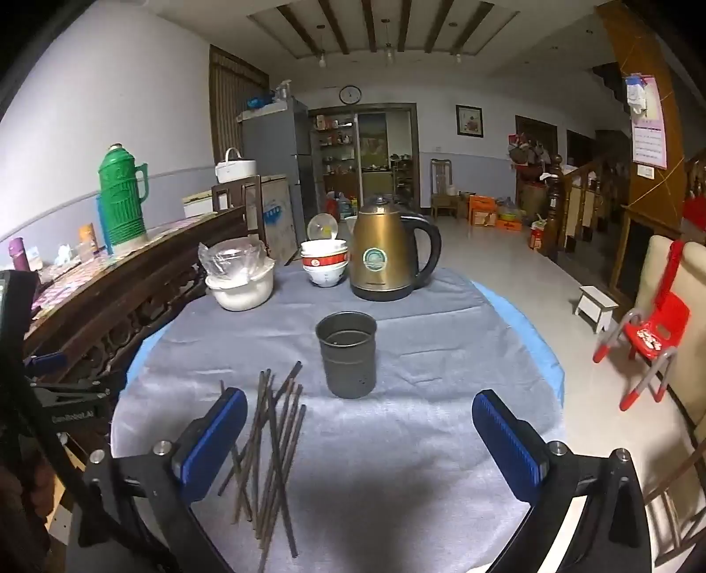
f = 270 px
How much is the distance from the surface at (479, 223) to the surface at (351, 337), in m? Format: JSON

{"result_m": 4.1}

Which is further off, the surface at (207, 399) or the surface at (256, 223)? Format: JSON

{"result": "surface at (256, 223)"}

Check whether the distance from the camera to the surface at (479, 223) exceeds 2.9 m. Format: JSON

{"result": true}

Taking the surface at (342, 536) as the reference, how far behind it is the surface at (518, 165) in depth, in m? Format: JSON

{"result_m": 3.5}

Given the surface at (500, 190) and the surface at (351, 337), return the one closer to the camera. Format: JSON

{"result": "surface at (351, 337)"}

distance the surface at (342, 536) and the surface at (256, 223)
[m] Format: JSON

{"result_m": 1.8}

